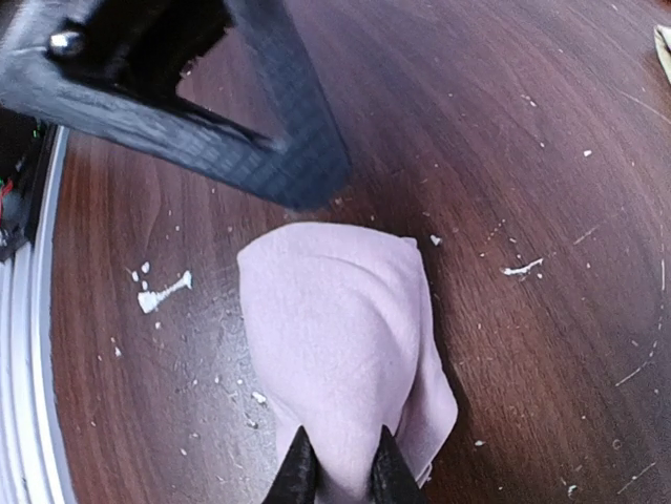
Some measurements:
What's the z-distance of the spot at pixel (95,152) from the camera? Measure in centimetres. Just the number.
20.4
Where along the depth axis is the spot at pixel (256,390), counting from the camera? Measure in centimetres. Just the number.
12.2
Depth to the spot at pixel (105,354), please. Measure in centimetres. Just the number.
14.3
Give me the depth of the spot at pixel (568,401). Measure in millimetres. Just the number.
94
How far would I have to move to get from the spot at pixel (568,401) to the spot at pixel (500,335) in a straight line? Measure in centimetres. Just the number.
3.4
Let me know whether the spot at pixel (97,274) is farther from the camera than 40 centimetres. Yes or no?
No
